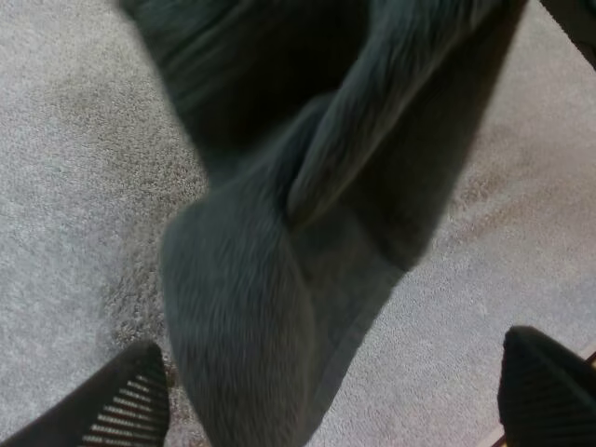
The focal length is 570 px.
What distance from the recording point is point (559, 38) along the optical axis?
2.124 feet

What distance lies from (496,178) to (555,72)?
190mm

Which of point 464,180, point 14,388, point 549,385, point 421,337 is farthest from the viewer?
point 464,180

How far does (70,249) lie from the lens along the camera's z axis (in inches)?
13.48

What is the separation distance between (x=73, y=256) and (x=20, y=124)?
0.096 metres

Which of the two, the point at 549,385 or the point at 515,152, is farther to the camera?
the point at 515,152

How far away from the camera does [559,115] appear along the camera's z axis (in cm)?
58.4

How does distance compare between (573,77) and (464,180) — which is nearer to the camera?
(464,180)

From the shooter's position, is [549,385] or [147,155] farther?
[147,155]

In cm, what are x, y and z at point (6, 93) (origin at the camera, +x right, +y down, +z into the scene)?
(-19.7, -9.1, 36.9)

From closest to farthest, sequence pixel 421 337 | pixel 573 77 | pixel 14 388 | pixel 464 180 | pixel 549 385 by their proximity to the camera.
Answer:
pixel 549 385, pixel 14 388, pixel 421 337, pixel 464 180, pixel 573 77

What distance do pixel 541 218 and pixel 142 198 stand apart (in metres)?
0.344

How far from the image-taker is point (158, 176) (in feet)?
1.263

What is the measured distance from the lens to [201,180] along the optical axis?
0.397 meters

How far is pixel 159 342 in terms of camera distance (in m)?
0.340

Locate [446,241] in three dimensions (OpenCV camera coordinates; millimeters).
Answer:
(109, 6, 457)

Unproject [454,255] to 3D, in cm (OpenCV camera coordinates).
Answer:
(11.5, 1.7, 45.4)

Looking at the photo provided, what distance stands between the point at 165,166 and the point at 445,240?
22.5 centimetres

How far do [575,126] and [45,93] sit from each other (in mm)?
494

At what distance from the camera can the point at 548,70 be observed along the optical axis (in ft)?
2.009

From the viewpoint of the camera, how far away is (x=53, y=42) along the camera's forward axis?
15.68 inches

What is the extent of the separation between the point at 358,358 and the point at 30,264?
0.693ft

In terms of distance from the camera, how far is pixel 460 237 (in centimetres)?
46.4
